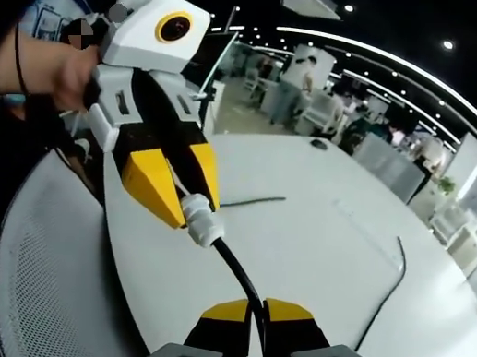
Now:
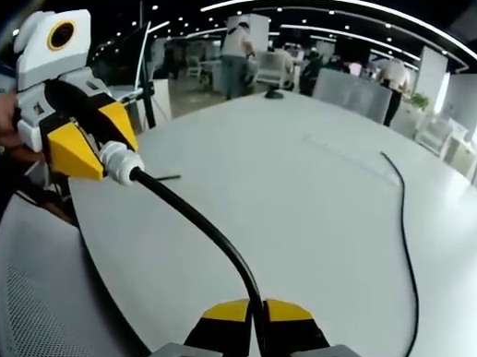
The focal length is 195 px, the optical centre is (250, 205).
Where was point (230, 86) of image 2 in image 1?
[277, 111]
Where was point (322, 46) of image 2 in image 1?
[374, 102]
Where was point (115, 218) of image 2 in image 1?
[146, 216]
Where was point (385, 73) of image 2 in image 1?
[423, 149]
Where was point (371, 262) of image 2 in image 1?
[354, 334]
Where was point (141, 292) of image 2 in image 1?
[157, 300]
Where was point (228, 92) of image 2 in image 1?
[273, 117]
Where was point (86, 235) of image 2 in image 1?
[111, 220]
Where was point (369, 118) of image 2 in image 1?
[395, 194]
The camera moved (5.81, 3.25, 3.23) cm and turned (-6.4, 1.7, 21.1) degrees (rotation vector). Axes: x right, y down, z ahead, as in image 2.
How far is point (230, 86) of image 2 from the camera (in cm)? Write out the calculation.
Match in image 1: (277, 111)
Lens distortion: too large to triangulate
Depth by eye ≈ 313.0 cm
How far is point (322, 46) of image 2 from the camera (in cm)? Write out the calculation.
Match in image 1: (374, 102)
Lens distortion: too large to triangulate
Depth by eye ≈ 276.4 cm
